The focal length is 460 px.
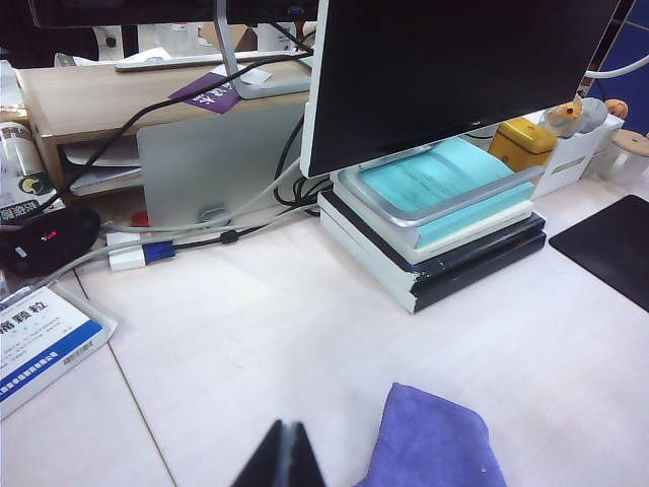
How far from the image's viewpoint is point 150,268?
58.0 cm

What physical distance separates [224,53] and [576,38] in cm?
49.7

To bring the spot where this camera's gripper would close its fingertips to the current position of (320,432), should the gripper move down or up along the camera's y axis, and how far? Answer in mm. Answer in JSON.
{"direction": "down", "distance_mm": 144}

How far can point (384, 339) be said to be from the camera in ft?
1.80

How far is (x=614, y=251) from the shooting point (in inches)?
29.72

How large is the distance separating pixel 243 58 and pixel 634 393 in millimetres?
734

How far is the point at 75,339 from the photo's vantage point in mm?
460

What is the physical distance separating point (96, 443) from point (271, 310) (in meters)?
0.22

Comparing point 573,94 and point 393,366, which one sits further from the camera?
point 573,94

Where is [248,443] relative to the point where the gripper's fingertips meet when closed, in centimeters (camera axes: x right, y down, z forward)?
(-6.9, 14.7, 33.4)

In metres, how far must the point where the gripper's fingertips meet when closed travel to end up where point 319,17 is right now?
0.35

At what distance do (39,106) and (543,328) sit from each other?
70.4 cm

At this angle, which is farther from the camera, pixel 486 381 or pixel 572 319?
pixel 572 319

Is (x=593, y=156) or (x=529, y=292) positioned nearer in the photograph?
(x=529, y=292)

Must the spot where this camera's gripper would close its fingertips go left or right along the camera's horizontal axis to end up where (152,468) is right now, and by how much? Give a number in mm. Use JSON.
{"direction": "left", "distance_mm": 147}

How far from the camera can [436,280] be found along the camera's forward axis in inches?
23.16

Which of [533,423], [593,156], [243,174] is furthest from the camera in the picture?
[593,156]

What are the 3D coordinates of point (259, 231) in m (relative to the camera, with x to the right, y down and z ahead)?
(-0.107, -0.019, 0.664)

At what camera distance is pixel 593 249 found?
2.467 ft

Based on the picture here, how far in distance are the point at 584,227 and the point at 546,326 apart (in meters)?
0.28

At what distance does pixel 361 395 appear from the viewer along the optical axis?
1.594 feet

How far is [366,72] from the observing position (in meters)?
0.42

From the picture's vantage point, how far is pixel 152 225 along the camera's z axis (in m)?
0.60

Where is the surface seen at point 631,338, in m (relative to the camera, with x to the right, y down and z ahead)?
(0.394, 0.124, 0.611)

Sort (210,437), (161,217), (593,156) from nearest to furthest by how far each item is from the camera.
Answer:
(210,437), (161,217), (593,156)

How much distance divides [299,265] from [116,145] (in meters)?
0.28

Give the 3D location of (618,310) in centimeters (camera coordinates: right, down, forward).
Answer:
(40.0, 9.3, 64.9)
